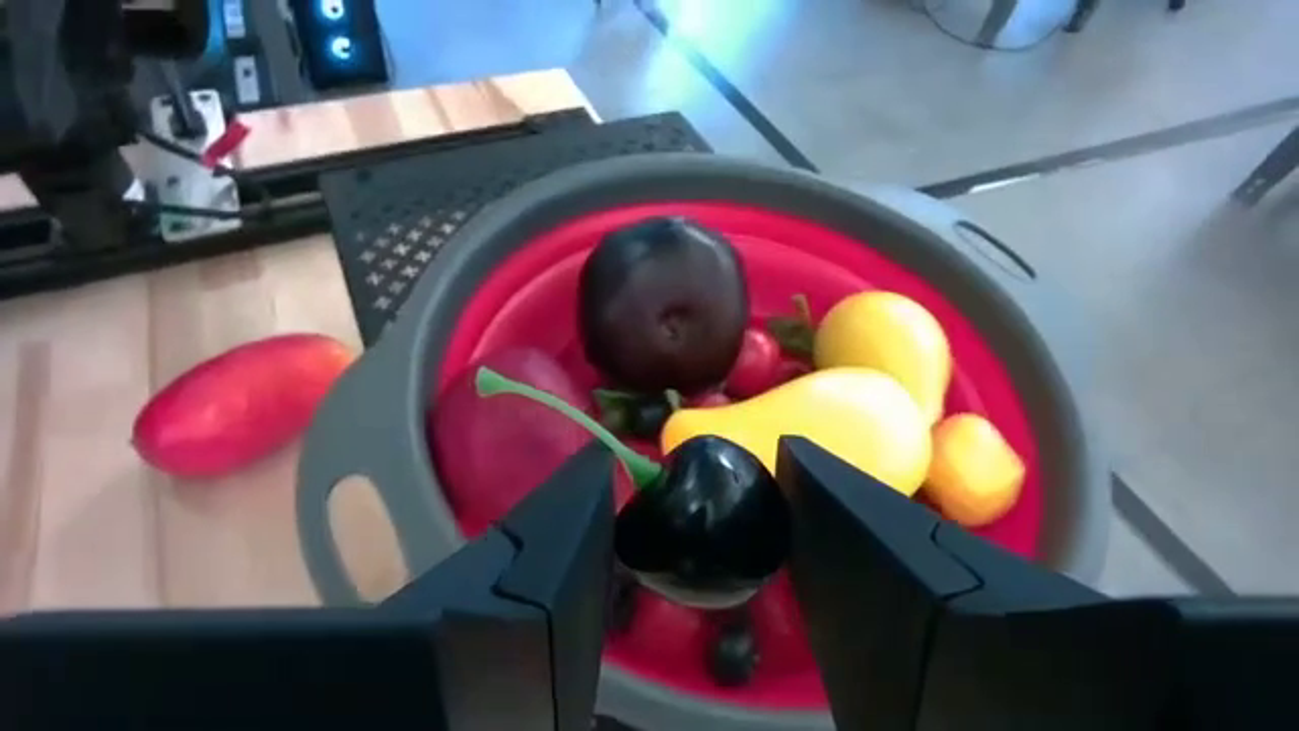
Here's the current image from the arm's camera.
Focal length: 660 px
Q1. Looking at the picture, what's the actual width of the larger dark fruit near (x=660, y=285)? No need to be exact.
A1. About 5 centimeters

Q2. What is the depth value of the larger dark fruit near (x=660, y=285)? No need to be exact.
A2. About 19 centimeters

